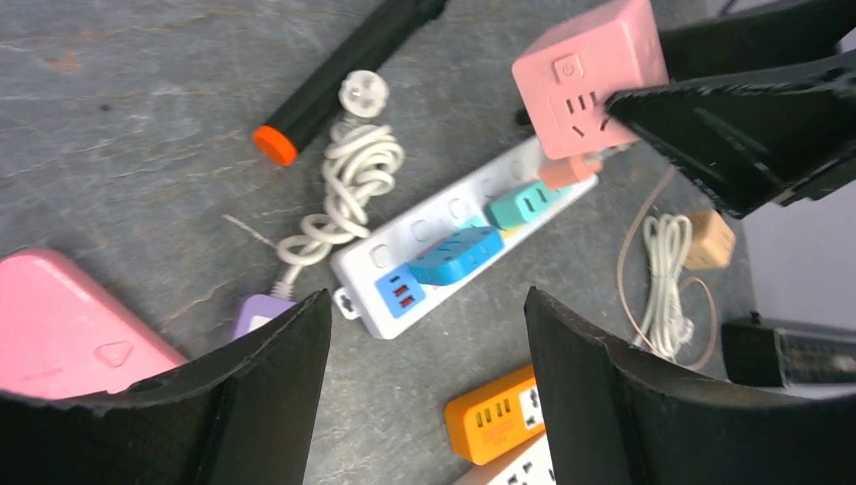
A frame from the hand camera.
> To crop this photo so the orange power strip is cut out but the white plug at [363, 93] stays in, which side should be trimmed: left or right?
A. left
B. right
B
> Would the pink cube socket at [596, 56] need a longer hook than the white plug to pull it in to the camera?
A. yes
B. no
B
> For a person facing the camera, which one is on their left, the white plug or the pink cube socket?
A. the white plug
B. the pink cube socket
B
> Seen through the back of a slide of this image, which side holds the pink cube socket, left or right?
A. right
B. left
B
> Which is nearer to bumping into the top border of the picture: the pink cube socket or the orange power strip?
A. the pink cube socket
B. the orange power strip
A
